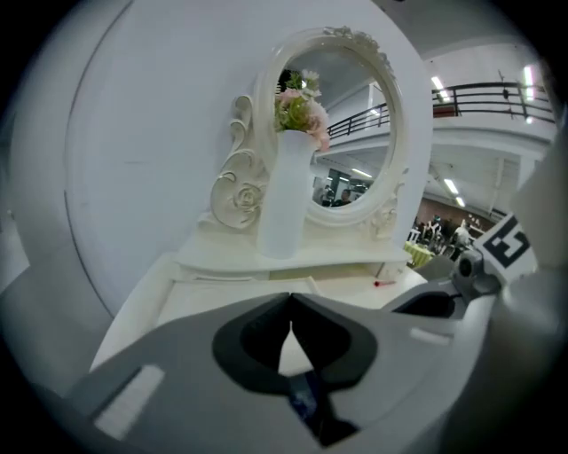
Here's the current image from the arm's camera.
Verify: width of the tall white vase > 4.8 cm? Answer yes or no.
yes
What is the depth value of the tall white vase? No need to be exact.
24 cm
